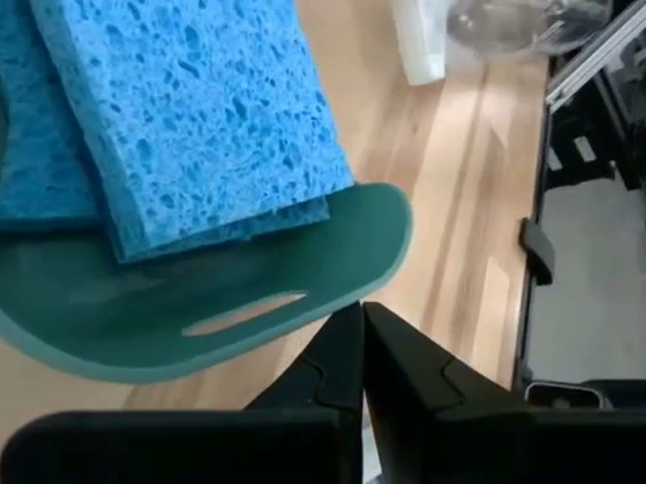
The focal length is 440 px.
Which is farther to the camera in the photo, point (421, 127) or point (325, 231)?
point (421, 127)

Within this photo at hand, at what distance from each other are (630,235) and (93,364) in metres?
4.51

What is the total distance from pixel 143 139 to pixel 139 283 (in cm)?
5.5

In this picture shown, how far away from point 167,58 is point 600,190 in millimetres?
4008

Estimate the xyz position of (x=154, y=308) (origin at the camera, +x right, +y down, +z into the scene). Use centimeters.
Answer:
(-4.9, 1.9, 12.6)

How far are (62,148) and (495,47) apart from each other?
0.851 ft

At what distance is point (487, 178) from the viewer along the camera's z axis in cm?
30.7

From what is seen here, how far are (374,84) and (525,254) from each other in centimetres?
18.7

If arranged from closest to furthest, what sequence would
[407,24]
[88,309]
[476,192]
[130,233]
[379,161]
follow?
[130,233] → [88,309] → [407,24] → [379,161] → [476,192]

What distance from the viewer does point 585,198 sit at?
3150mm

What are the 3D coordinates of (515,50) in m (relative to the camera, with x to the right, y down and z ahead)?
(0.128, -0.127, 0.287)

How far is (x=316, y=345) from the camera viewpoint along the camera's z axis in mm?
78

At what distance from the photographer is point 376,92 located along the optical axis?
0.765 feet

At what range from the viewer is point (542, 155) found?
0.40 m

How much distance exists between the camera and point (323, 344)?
7.9cm

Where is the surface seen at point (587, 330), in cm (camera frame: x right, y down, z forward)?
(166.5, 56.1, 271.8)

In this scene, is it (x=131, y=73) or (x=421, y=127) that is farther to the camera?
(x=421, y=127)

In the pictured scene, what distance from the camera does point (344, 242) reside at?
0.13 metres

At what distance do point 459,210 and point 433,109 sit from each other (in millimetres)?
65

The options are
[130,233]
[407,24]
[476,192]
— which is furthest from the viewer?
[476,192]

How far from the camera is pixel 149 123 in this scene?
3.57 inches

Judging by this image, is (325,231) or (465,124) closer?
(325,231)

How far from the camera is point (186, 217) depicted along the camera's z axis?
0.305 feet
